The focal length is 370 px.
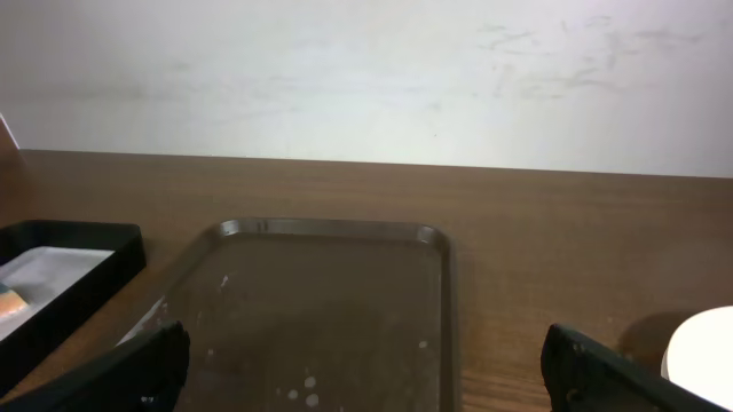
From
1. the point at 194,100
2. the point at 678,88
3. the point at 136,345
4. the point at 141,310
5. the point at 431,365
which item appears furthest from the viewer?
the point at 194,100

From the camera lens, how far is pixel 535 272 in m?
0.379

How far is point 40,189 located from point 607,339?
33.61 inches

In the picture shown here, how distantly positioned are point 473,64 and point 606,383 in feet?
1.798

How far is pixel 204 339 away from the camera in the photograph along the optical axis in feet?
1.056

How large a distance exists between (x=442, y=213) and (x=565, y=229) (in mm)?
147

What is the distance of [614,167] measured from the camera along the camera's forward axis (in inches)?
22.22

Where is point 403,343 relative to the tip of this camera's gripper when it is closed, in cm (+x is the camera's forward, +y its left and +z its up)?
(21.1, -3.4, -8.0)

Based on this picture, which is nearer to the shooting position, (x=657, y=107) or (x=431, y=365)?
(x=431, y=365)

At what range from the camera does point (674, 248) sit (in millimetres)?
400

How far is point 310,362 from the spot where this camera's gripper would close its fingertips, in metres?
0.223

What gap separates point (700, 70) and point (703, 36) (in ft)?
0.138

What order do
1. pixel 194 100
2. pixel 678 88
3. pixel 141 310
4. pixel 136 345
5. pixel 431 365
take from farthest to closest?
pixel 194 100
pixel 678 88
pixel 141 310
pixel 431 365
pixel 136 345

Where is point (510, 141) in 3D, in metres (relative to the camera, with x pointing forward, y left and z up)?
(0.587, -0.233, 0.100)

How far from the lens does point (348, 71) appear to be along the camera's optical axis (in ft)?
1.956

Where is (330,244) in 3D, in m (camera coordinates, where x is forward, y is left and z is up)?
(0.441, 0.039, -0.047)

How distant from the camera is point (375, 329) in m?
0.322

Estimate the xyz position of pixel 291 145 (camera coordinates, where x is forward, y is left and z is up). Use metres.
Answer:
(0.684, 0.132, 0.108)

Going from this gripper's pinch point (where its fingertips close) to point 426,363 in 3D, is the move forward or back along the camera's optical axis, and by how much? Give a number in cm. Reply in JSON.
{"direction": "forward", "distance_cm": 19.4}

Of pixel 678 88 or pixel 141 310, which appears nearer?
pixel 141 310

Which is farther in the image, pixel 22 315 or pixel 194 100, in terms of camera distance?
pixel 194 100

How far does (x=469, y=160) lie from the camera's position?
619 millimetres

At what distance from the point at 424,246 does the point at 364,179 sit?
0.689 ft

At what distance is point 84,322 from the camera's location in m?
0.348

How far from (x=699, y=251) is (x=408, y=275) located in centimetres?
31.5

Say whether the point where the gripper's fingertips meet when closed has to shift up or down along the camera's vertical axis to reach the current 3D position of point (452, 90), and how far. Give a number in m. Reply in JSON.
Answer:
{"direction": "up", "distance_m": 0.210}

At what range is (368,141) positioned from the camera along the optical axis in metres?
0.645
